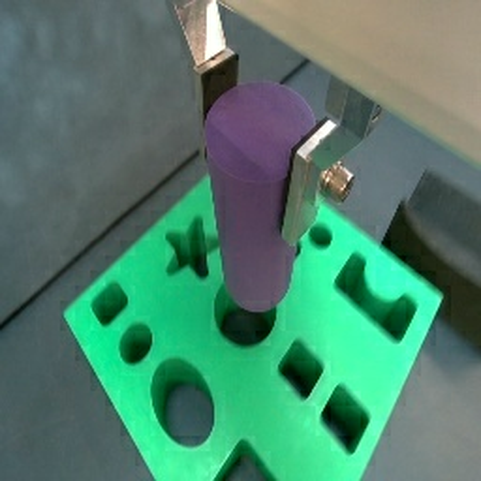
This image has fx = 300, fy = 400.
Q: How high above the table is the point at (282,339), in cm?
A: roughly 4.8 cm
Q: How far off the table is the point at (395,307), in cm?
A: roughly 3.9 cm
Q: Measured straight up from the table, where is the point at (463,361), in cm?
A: roughly 0.0 cm
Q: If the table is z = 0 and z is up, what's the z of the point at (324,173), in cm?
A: roughly 19.2 cm
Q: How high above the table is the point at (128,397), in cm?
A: roughly 4.8 cm
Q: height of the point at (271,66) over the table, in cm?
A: roughly 1.5 cm
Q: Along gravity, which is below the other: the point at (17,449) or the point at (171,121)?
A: the point at (17,449)
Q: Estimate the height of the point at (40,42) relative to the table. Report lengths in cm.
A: roughly 12.7 cm
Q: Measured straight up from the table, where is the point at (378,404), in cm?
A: roughly 4.9 cm
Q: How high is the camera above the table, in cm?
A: roughly 26.6 cm
